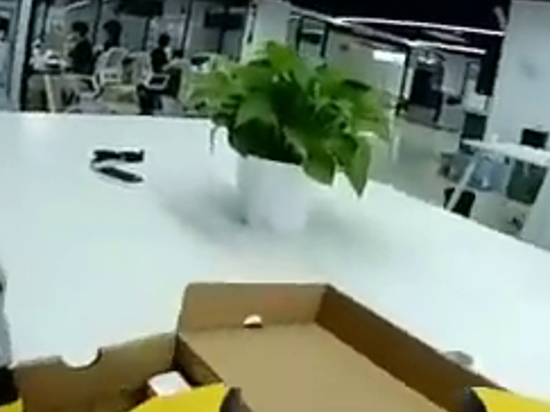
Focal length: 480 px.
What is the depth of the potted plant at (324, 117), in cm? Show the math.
Actual size ≈ 25.4 cm
Opposite edges: (240, 156), (374, 95)
Size in pixels = √((374 − 240)² + (156 − 95)²) = 147 px
Distance = focal length × actual size / size in pixels = 480 × 25.4 / 147 = 82.9 cm
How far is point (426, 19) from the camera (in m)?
5.118
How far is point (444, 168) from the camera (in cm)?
512.9
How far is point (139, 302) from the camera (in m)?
0.520
